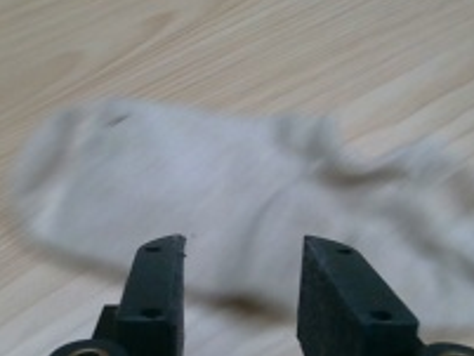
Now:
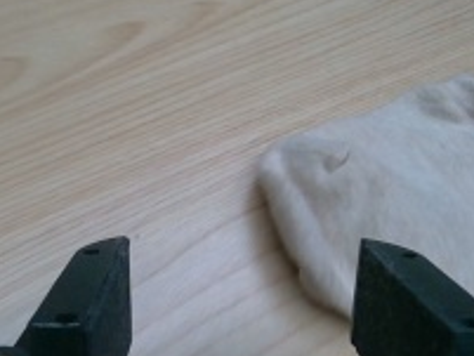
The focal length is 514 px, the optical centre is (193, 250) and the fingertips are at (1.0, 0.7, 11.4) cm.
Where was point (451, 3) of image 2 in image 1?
out of view
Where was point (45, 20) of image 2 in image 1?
[95, 20]
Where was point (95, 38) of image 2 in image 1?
[134, 29]
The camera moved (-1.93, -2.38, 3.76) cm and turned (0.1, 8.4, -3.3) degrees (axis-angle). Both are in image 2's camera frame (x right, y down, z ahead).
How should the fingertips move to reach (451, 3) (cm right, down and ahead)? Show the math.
Match in image 1: out of view, so can't triangulate
Depth by eye ≈ 24.2 cm
Right of the camera ≈ 12.3 cm
Down from the camera ≈ -11.8 cm
From the fingertips = (right, down, depth) − fingertips = (12.3, -11.8, 24.2) − (1.0, 0.7, 11.4) = (11.3, -12.5, 12.8) cm
If I closed now, would that point be between the fingertips? no
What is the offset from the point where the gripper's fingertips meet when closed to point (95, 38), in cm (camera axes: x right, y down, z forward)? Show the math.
Match in image 1: (134, 29)
Lens distortion: small
Corrected for the turn = (134, 29) rotated by (-0.1, -8.4, 3.3) degrees = (69, 19)
Shift in x = 69 − 95 = -26 px
Pixels from centre = 69 − 193 = -124 px
Depth = (focal length × move right − pixels from centre × move ahead) ÷ shift = (514 × (-1.93) − (-124) × 3.76) ÷ (-26) = (-992.02 − (-466.24)) ÷ (-26) = -525.78 ÷ (-26) = 20.2 cm
Right of the camera = (x − centre x) × depth ÷ focal length = (95 − 193) × 20.2 ÷ 514 = -3.9 cm
Down from the camera = (y − centre y) × depth ÷ focal length = (38 − 250) × 20.2 ÷ 514 = -8.3 cm
From the fingertips = (right, down, depth) − fingertips = (-3.9, -8.3, 20.2) − (1.0, 0.7, 11.4) = (-4.9, -9.0, 8.8) cm
If I closed now, would that point be between the fingertips? no
